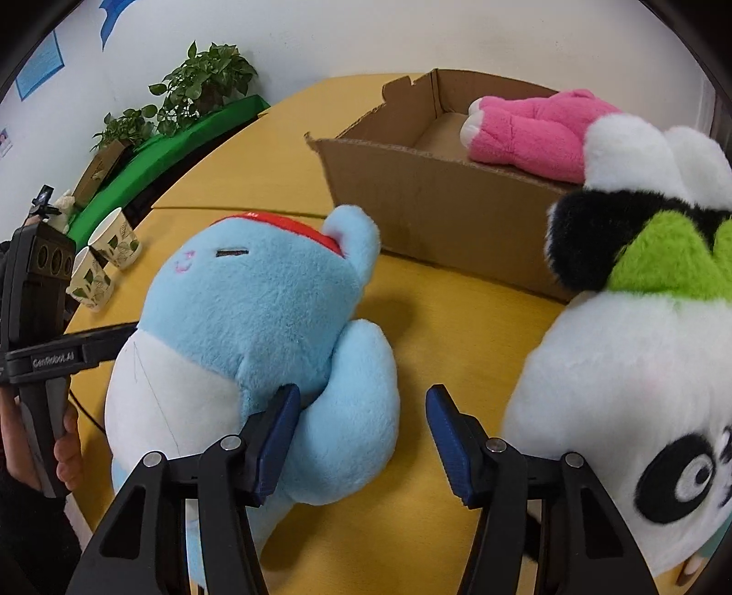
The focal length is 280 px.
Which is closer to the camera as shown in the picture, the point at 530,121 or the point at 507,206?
the point at 507,206

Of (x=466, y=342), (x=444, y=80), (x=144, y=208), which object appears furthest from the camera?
(x=144, y=208)

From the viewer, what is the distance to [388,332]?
174 mm

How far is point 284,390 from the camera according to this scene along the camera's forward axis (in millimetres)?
100

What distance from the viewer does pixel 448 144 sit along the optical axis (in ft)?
0.909

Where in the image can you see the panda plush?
(632, 366)

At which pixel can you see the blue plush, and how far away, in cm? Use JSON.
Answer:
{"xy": [256, 329], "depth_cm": 9.7}

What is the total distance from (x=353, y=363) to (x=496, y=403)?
0.089 meters

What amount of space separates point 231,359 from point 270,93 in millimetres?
1250

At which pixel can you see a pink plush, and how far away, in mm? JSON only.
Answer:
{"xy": [535, 132], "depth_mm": 190}

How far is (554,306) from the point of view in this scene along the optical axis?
160mm

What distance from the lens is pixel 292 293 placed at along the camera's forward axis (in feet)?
0.348

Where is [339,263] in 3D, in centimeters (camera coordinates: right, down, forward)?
(-0.9, -2.2, 11.9)

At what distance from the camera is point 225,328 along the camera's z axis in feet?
0.306

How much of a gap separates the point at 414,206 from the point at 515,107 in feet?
0.804

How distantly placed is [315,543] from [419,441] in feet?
0.269

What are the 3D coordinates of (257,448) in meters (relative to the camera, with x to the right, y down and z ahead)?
(-0.030, 0.038, 0.070)

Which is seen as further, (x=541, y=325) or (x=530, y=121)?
(x=530, y=121)

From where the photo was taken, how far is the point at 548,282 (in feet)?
0.488

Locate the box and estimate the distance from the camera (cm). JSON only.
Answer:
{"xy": [439, 215], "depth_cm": 15.2}

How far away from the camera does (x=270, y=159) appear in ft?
1.150
